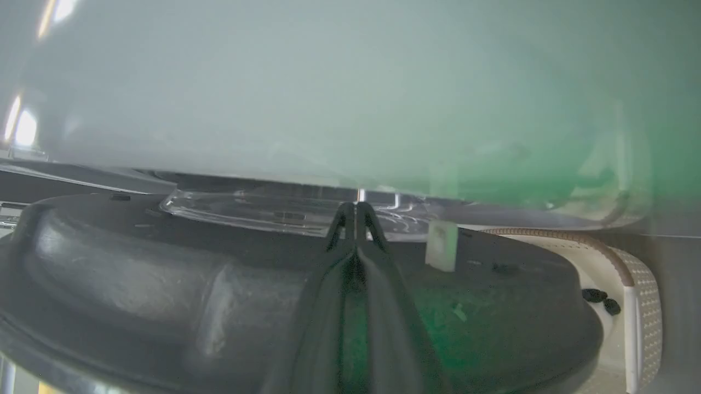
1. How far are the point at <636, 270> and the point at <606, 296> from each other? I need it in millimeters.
98 mm
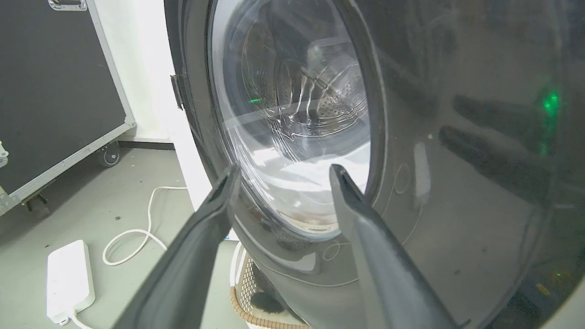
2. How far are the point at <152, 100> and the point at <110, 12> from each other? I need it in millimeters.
378 mm
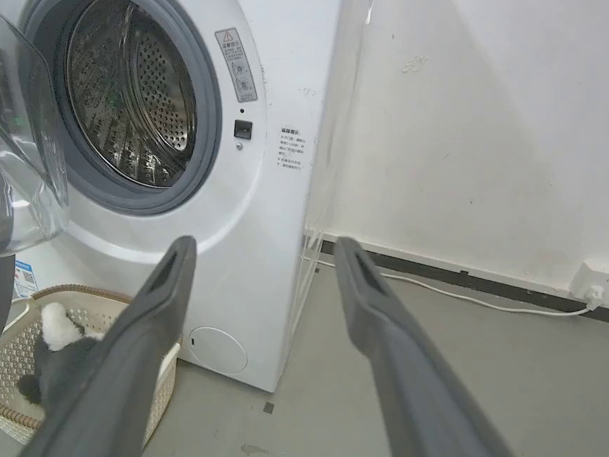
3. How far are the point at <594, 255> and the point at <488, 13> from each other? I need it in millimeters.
627 mm
